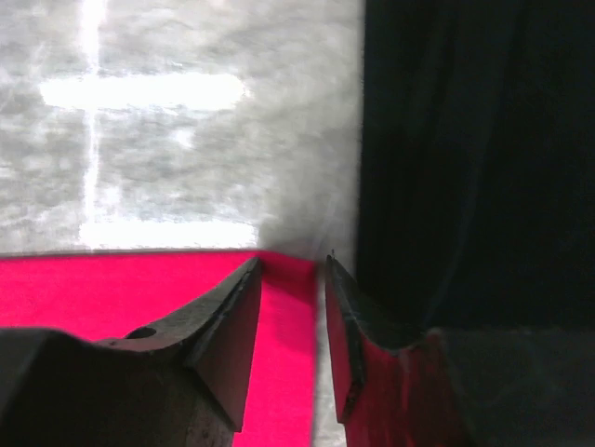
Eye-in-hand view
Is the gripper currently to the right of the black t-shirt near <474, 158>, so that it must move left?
Nope
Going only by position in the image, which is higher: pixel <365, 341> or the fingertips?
The fingertips
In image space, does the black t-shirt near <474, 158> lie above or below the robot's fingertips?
Above
